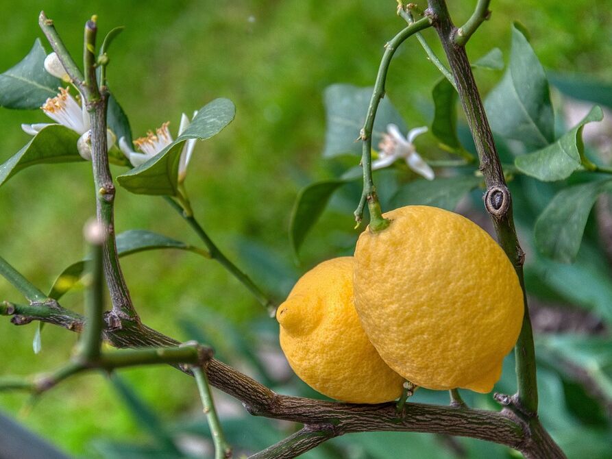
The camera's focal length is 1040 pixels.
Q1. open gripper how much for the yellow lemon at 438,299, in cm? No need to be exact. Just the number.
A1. 6

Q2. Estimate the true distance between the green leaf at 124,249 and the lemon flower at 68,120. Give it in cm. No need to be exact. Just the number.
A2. 7

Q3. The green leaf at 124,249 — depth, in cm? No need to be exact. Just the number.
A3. 50

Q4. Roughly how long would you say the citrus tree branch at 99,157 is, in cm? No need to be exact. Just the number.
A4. 12

